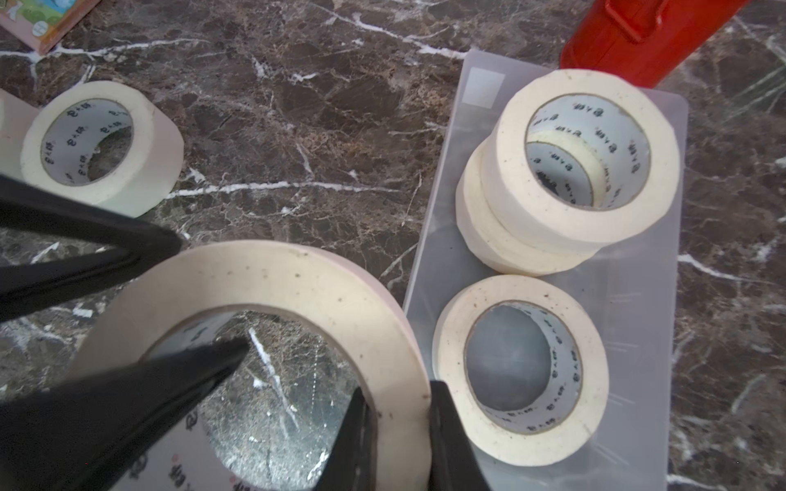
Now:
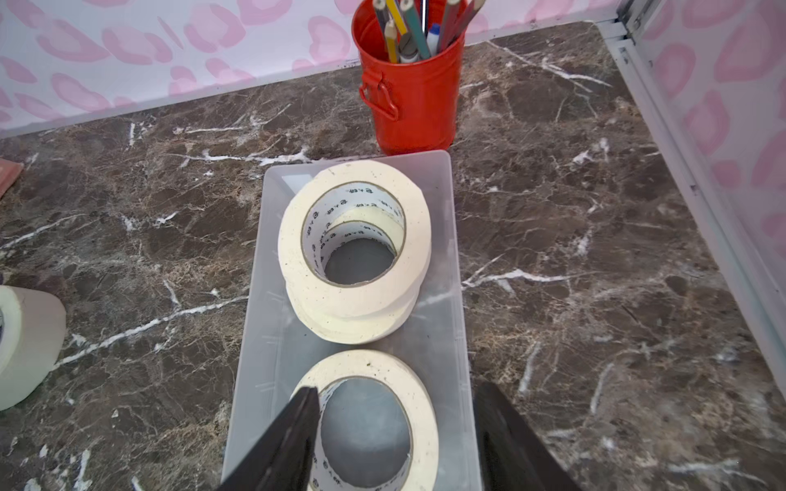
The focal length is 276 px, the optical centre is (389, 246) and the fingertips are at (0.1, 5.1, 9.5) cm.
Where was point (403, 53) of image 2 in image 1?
out of view
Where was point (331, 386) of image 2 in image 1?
[500, 304]
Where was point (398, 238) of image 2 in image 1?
[598, 178]
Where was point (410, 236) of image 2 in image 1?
[655, 176]
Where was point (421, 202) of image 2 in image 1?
[670, 142]
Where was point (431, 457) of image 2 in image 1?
[599, 402]
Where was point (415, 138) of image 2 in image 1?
[630, 75]
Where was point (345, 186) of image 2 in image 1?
[579, 98]
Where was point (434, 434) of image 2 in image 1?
[606, 382]
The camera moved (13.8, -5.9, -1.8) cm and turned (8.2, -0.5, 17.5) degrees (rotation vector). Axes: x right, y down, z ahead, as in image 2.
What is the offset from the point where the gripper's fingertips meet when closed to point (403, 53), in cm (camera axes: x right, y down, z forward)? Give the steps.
Same point in image 1: out of view, so can't triangulate
Estimated depth ~ 19.3 cm
Right of the camera ~ 1.0 cm
Down from the camera ~ -12.6 cm
Offset = (right, down, depth) - fingertips = (1.0, -12.6, 19.3) - (0.1, 5.1, 9.5) = (0.9, -17.7, 9.8) cm
Between the fingers? no
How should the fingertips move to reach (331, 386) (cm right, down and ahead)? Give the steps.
Same point in image 1: (500, 304)
Lens distortion: small
With the camera's turn undone = (500, 304) rotated by (-8.2, 0.5, -17.5) degrees = (525, 308)
Shift in x = 525 - 331 = 194 px
Pixels from centre = 525 - 389 = 136 px
Depth = (focal length * move right - pixels from centre * move ahead) / shift = (276 * 13.8 - 136 * (-1.8)) / 194 = (3808.8 - (-244.8)) / 194 = 4053.6 / 194 = 20.9 cm
Right of the camera ~ -4.4 cm
Down from the camera ~ 9.9 cm
Offset = (right, down, depth) - fingertips = (-4.4, 9.9, 20.9) - (0.1, 5.1, 9.5) = (-4.5, 4.8, 11.4) cm
Between the fingers? no
